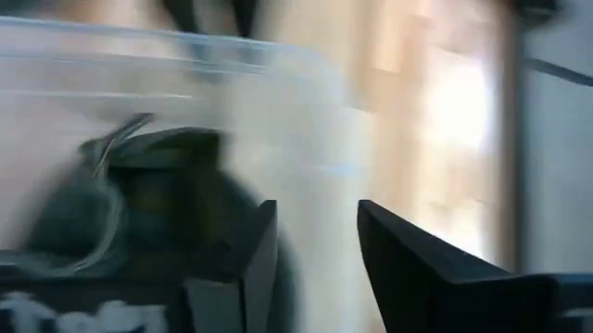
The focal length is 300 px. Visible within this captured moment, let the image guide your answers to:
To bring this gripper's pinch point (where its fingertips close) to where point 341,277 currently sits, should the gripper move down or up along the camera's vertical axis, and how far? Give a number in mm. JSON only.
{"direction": "down", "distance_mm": 86}

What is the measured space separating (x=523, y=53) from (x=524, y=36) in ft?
0.080

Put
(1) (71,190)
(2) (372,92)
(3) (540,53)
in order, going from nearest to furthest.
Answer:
(1) (71,190) → (2) (372,92) → (3) (540,53)

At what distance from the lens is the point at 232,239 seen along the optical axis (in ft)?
0.245

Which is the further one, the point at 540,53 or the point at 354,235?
the point at 540,53

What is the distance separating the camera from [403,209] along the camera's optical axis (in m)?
0.310

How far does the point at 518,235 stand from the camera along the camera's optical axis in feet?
1.110

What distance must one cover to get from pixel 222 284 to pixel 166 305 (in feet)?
0.045

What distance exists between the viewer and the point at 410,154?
1.053 ft

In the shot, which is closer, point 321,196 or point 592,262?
point 321,196

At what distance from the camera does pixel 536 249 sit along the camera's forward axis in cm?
33.8

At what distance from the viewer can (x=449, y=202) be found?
324mm

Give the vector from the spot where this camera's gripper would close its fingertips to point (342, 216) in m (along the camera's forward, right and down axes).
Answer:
(0.184, 0.036, 0.030)

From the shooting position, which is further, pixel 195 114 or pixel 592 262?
pixel 592 262

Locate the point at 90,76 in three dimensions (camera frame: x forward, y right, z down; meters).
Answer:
(0.258, -0.177, -0.078)

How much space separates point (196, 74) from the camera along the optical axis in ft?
0.913

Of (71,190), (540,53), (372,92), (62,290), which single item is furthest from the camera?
(540,53)

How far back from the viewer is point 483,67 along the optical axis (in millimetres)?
363

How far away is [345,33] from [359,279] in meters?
0.256

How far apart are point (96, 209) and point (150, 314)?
0.247m

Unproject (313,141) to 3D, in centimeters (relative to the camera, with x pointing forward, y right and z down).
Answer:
(29.6, 1.9, -2.5)

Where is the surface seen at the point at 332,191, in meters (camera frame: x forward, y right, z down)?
(0.294, 0.036, 0.024)

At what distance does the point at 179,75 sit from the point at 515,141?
1.258 ft

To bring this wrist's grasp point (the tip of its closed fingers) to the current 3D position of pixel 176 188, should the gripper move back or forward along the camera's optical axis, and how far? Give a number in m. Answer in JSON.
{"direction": "forward", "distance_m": 0.146}

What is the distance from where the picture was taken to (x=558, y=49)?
1.289ft

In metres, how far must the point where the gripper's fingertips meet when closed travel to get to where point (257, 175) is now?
0.172
